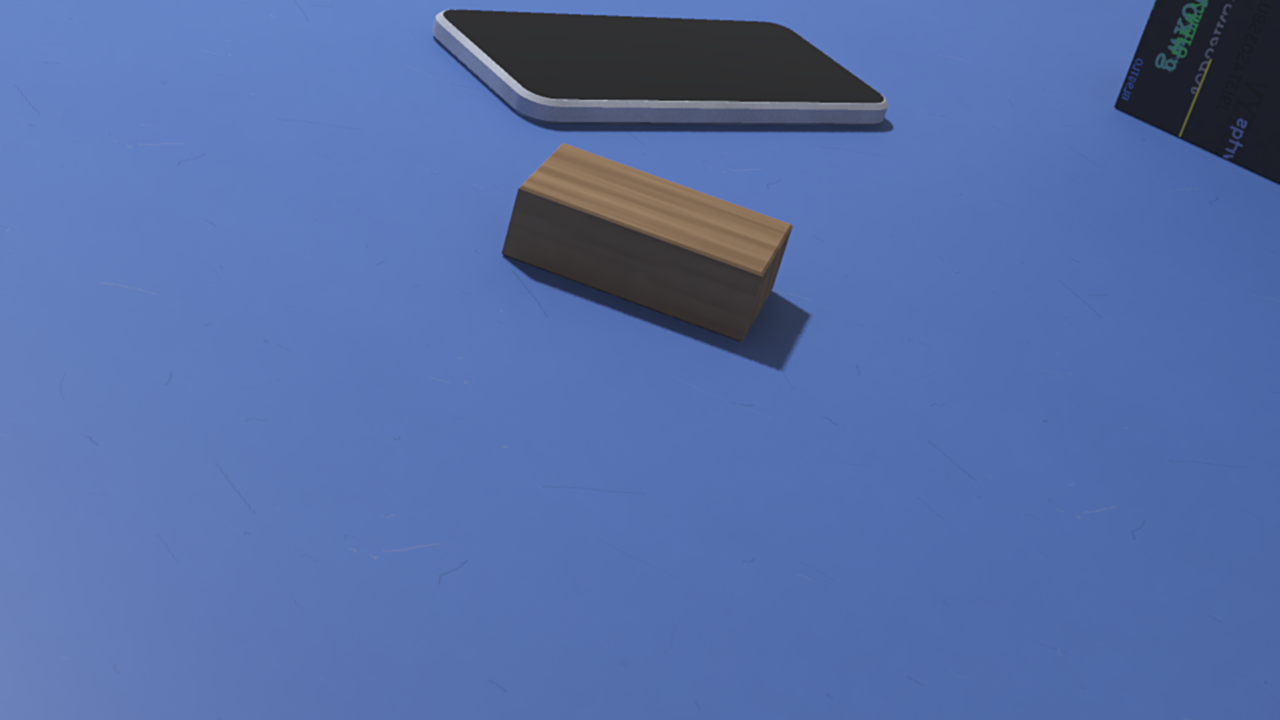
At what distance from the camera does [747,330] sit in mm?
572

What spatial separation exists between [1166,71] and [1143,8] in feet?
0.546

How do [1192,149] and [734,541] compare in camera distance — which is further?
[1192,149]

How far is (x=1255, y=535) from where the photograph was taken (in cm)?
54.8

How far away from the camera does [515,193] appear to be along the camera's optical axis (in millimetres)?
614

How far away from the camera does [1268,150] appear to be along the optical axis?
79.9 centimetres

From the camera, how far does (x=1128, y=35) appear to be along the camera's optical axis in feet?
3.036

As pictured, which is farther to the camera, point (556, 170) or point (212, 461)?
point (556, 170)

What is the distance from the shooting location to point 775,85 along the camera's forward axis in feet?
2.382

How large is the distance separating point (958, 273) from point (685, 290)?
4.58 inches

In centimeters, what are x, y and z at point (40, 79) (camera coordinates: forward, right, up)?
(59.7, -16.4, 7.7)

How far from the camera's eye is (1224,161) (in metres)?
0.808

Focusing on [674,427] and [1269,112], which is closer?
[674,427]

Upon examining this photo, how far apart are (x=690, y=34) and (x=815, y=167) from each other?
0.085m

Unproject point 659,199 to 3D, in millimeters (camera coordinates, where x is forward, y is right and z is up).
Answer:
(583, 5, 43)

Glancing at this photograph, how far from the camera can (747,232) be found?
0.579 meters

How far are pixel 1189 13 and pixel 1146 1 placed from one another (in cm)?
18.4
